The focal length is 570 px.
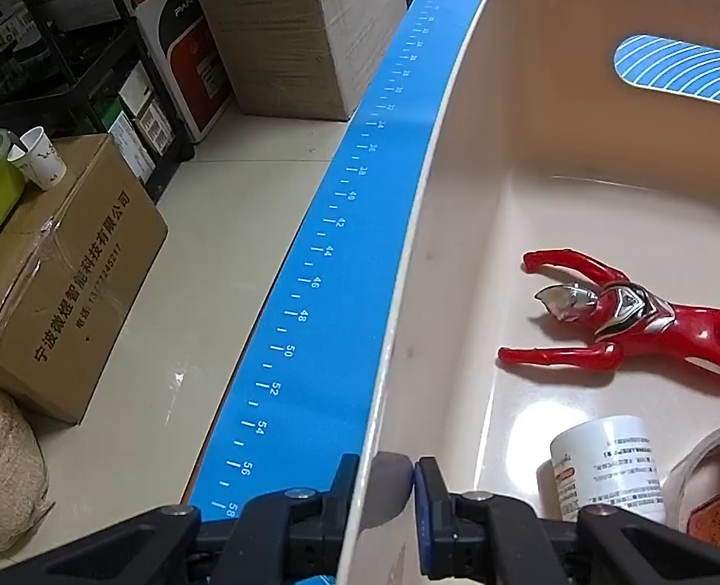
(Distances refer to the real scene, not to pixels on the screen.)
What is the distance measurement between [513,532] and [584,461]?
12.0 centimetres

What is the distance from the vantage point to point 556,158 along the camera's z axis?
284 millimetres

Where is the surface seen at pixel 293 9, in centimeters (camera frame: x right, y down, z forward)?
(-11.5, -47.6, 86.8)

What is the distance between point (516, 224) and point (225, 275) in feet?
2.244

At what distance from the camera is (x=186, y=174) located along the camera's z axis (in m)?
1.053

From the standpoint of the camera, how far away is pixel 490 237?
256 mm

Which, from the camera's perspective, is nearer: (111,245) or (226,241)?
(111,245)

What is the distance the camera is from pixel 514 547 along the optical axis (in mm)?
78

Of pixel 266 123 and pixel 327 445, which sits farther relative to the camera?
pixel 266 123

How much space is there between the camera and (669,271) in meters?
0.250

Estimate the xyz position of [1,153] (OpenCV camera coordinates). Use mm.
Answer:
(-522, -210, 694)

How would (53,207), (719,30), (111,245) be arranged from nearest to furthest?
1. (719,30)
2. (53,207)
3. (111,245)

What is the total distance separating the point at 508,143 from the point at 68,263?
679mm

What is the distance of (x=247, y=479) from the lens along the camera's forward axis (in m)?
0.232

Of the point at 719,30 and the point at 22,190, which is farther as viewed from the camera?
the point at 22,190

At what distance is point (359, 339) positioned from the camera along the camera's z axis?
261 millimetres

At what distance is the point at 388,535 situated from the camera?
4.82 inches

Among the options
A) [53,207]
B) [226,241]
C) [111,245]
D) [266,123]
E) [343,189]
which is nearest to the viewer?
[343,189]

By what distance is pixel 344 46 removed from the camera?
953mm

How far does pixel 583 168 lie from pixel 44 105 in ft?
2.703

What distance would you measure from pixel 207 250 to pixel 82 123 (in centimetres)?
30.7

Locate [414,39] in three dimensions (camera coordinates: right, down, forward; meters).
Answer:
(0.039, -0.190, 0.395)

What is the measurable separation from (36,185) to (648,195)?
0.803 m
